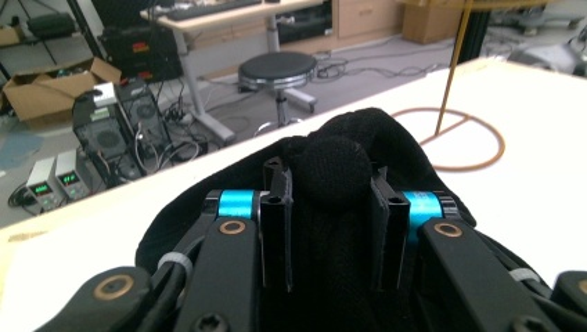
Operator: How far from the camera would you say pixel (240, 90) is (m)?
Robot: 2.213 m
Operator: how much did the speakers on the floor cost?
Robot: I can't tell their price from a photo.
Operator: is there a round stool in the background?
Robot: Yes, there is.
Operator: What distance is pixel (504, 158) from the camera at (m)?
Robot: 0.366 m
Operator: Tell me which of the black knit hat at pixel (332, 166) and pixel (283, 61) sits nearer to the lens.
Robot: The black knit hat at pixel (332, 166)
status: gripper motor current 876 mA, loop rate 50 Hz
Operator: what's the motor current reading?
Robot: 876 mA
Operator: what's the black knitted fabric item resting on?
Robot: The pale tabletop.
